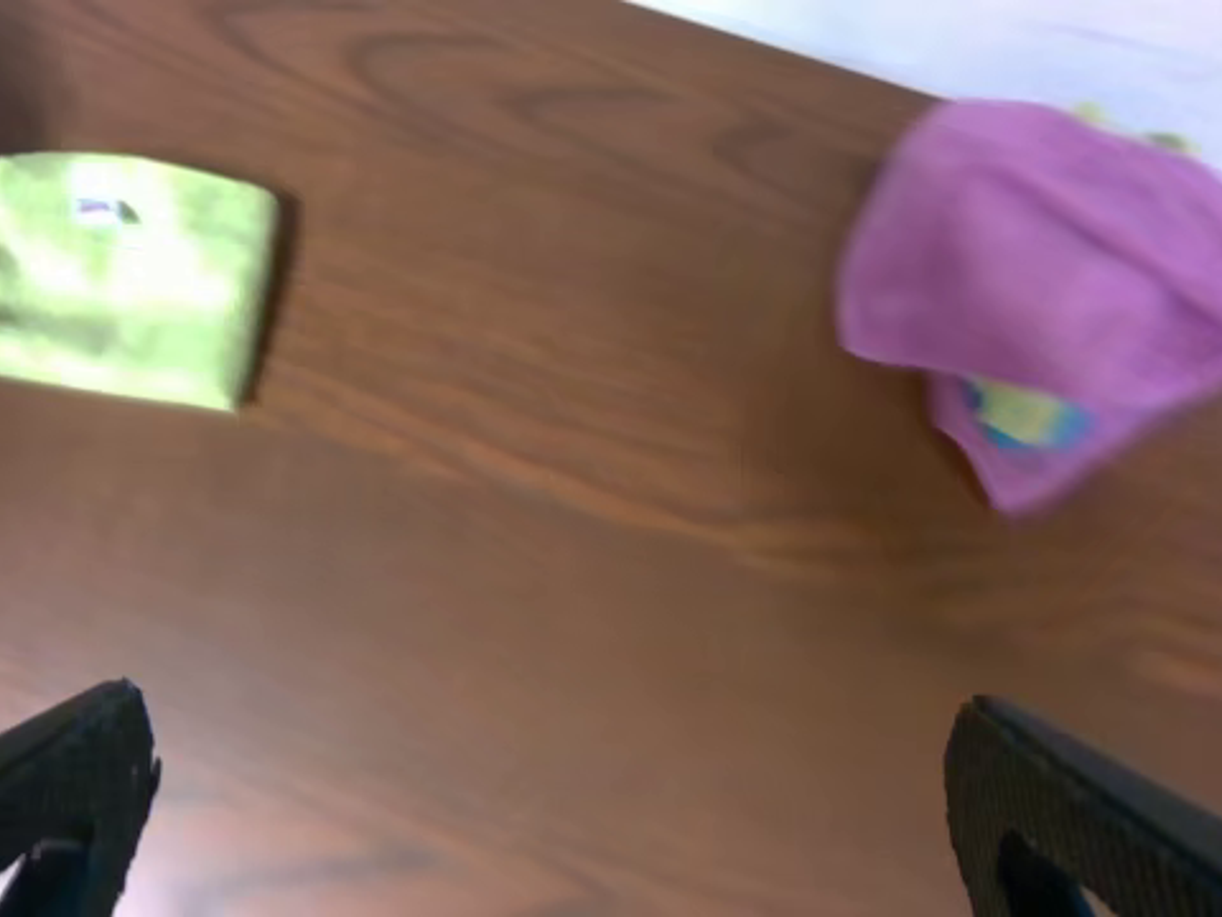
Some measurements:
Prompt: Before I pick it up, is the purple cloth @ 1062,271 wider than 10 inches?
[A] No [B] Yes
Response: A

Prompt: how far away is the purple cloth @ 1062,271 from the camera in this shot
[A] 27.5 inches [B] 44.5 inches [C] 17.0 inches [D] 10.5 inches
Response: C

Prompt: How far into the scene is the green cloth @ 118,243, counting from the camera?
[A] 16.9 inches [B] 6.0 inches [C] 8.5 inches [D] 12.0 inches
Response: A

